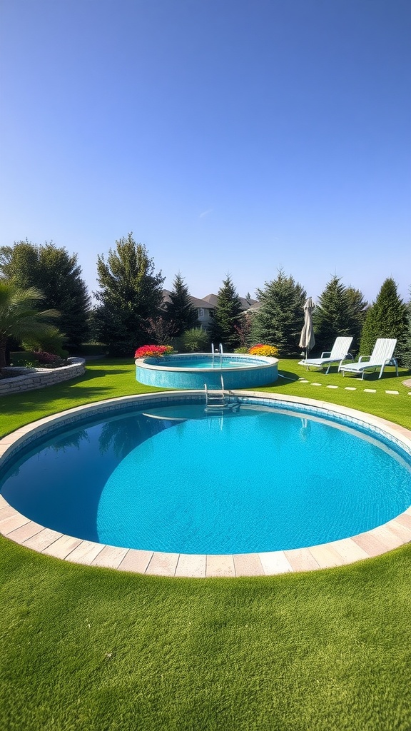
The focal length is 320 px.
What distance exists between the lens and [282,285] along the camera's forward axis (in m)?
18.5

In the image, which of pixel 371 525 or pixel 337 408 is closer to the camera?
pixel 371 525

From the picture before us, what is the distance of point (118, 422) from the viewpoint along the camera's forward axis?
8.34 m

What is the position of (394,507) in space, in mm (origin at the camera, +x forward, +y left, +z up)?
(4441, -2628, -1982)

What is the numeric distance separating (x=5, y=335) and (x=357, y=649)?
40.6 ft

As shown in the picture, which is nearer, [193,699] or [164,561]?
[193,699]

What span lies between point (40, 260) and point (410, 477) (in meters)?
21.5

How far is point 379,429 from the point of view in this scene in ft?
22.1

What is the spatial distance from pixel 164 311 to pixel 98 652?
21740mm

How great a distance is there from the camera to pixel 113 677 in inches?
75.4

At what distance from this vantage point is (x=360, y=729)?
1675 millimetres

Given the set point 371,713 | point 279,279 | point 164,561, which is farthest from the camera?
point 279,279

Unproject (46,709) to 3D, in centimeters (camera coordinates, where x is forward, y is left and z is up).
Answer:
(178, 89, -191)

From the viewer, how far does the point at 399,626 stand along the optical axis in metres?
2.26

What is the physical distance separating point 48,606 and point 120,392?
7.66m

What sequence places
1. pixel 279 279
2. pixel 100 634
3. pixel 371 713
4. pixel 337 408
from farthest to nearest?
1. pixel 279 279
2. pixel 337 408
3. pixel 100 634
4. pixel 371 713

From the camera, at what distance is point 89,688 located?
1.87 meters

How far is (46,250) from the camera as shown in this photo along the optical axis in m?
19.8

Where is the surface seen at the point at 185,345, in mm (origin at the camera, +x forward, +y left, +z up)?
(20797, 1279, 1279)

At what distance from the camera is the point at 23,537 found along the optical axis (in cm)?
335

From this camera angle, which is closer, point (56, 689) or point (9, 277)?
point (56, 689)

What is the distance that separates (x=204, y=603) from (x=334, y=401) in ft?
23.1

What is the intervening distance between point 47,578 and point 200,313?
27.3 metres
